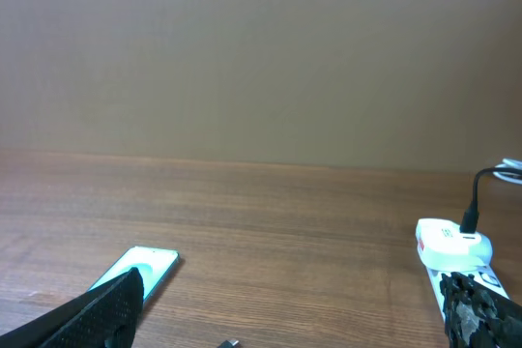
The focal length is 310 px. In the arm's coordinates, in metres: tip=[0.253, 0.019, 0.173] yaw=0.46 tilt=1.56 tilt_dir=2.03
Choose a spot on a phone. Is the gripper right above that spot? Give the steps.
Phone: pixel (155, 261)
Spot straight below the gripper: below the image
Gap right in the image ≈ -0.163 m
Gap up in the image ≈ 0.215 m
Image right, in the arm's axes = (cos(yaw), sin(yaw)) = (cos(0.46), sin(0.46)) = (0.896, 0.444)
Image up, in the arm's axes = (-sin(yaw), cos(yaw)) = (-0.444, 0.896)
Move = gap right * image right + gap up * image up = -0.163 * (0.896, 0.444) + 0.215 * (-0.444, 0.896) = (-0.242, 0.120) m
Target = tip + move = (0.253, 0.019) + (-0.242, 0.120) = (0.011, 0.139) m
Length of the move = sqrt((-0.242)^2 + 0.120^2) = 0.270 m
Lined up (within 0.02 m)? 0.270 >= 0.02, so no
